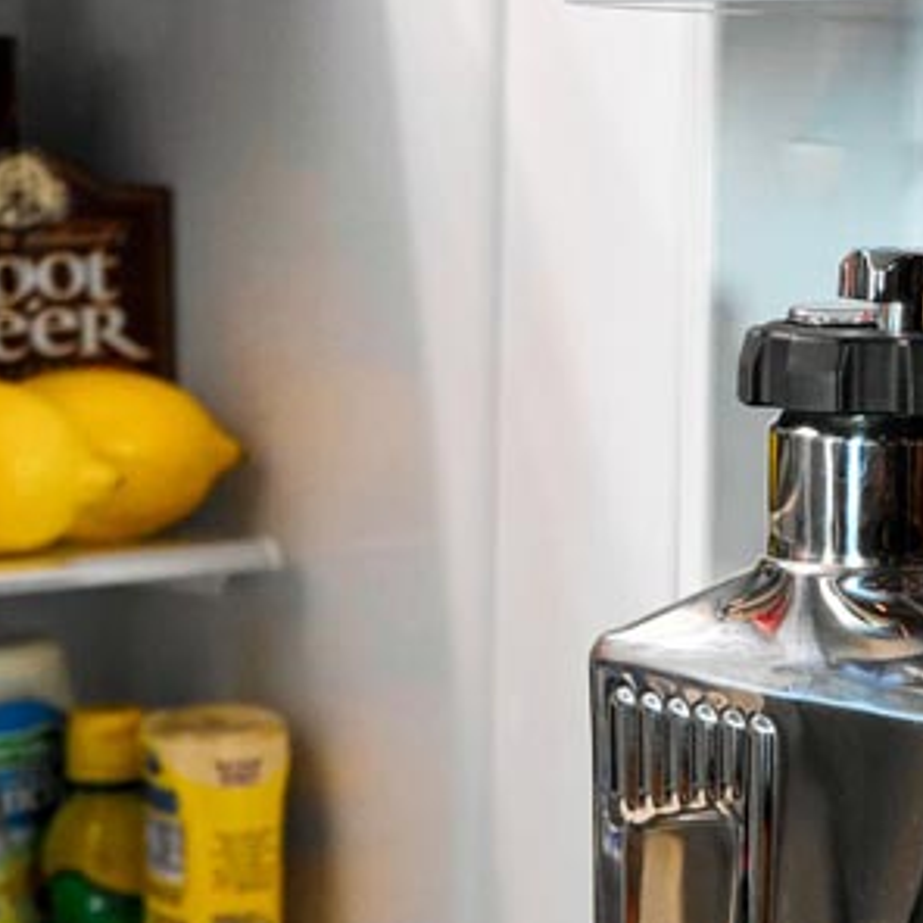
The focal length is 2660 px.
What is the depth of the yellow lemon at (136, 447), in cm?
144.8
